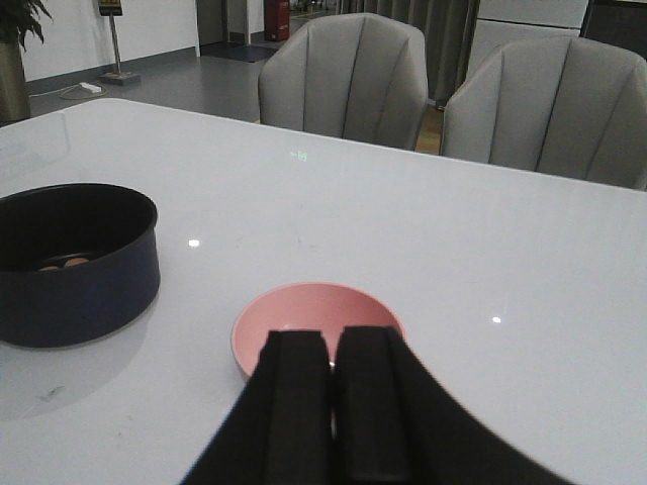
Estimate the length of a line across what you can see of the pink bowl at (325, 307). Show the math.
True span ≈ 13.0 cm
Opposite edges: (232, 336), (390, 310)
Span in pixels = √((390 − 232)² + (336 − 310)²) = 160 px
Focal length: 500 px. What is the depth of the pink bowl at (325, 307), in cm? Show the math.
Distance from the camera = focal length × true span / span in pixels = 500 × 13.0 / 160 = 40.6 cm
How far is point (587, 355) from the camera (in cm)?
46.2
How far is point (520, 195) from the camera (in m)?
0.758
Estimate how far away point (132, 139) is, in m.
0.902
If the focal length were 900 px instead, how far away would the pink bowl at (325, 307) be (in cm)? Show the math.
Distance from the camera = focal length × true span / span in pixels = 900 × 13.0 / 160 = 73.1 cm
